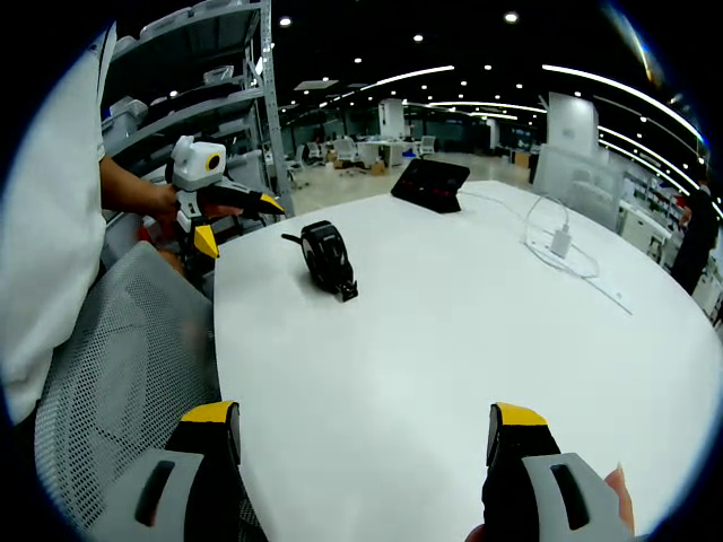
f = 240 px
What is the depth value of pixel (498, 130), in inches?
Maybe 167.4 in.
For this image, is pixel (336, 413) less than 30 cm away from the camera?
yes
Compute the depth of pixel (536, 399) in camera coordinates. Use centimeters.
Pixel (536, 399) sits about 16.7 cm away.
